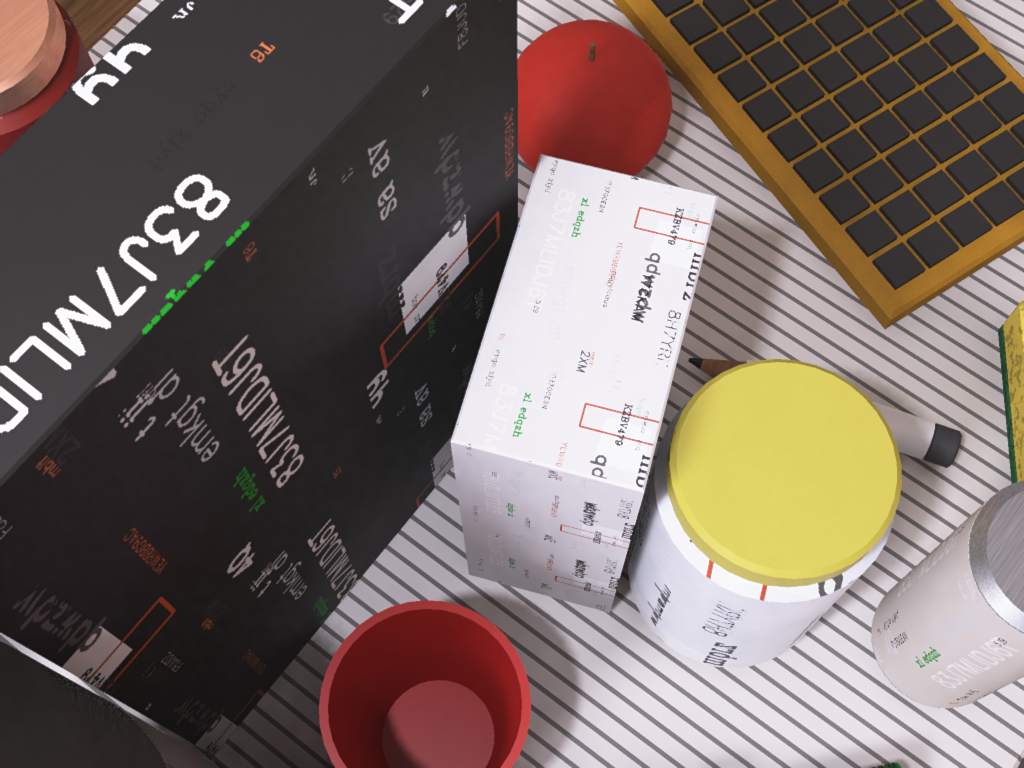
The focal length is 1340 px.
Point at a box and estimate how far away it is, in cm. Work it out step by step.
Location: (576, 378)
Opposite edges: (477, 357), (665, 404)
Span in pixels = sqrt((665 - 477)**2 + (404 - 357)**2) = 194 px
Real span ~ 5.9 cm
Depth = focal length * real span / span in pixels = 1340 * 5.9 / 194 = 40.8 cm
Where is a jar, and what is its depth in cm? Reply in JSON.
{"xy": [761, 511], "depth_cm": 41.4}
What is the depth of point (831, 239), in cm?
59.1
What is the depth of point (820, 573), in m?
0.408
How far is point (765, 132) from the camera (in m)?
0.612
